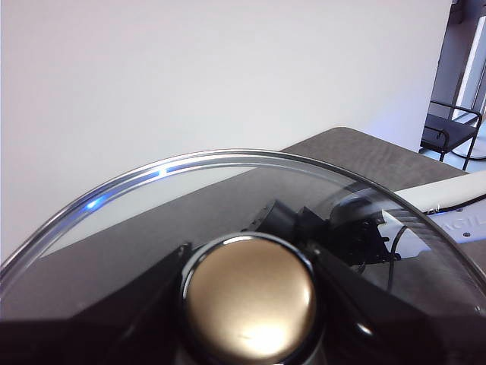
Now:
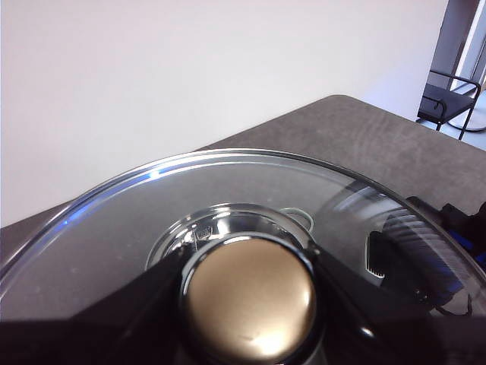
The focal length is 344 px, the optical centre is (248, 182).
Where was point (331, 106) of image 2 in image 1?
[334, 138]
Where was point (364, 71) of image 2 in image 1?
[365, 104]
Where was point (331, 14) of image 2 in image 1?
[331, 52]
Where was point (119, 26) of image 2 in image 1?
[129, 69]
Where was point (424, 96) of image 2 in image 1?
[426, 127]
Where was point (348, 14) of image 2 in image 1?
[347, 52]
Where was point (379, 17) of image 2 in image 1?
[377, 53]
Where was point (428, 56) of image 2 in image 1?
[428, 86]
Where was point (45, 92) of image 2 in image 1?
[57, 131]
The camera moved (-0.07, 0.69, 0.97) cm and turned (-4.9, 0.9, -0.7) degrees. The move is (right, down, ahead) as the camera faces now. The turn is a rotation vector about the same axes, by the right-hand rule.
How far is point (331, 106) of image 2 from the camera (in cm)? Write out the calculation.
Same point in image 1: (334, 138)
Lens distortion: small
Without the rotation = (334, 138) rotated by (4.9, -0.9, 0.7) degrees = (330, 109)
Shift in y = 109 − 106 = 3 px, too small to triangulate
Depth by eye ≈ 115.0 cm
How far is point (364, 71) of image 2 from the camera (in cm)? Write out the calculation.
Same point in image 1: (365, 104)
Lens distortion: small
Without the rotation = (365, 104) rotated by (4.9, -0.9, 0.7) degrees = (363, 74)
Shift in y = 74 − 71 = 3 px, too small to triangulate
Depth by eye ≈ 128.4 cm
